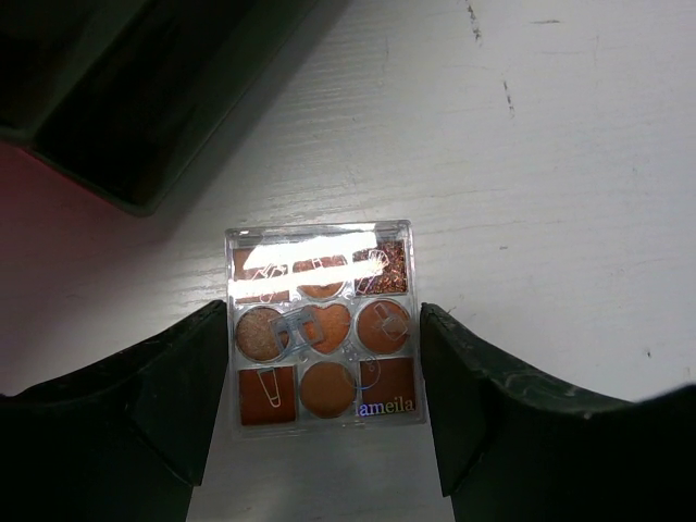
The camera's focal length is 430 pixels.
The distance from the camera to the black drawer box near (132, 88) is 3.7in.
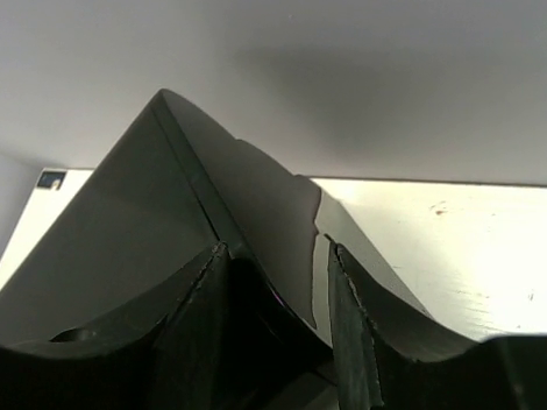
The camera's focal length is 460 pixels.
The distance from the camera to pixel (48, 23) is 11.2in.
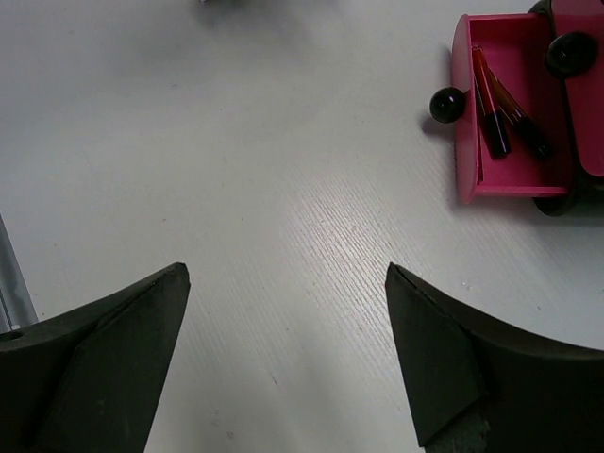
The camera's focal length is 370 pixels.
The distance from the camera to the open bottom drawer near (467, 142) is 12.2in.
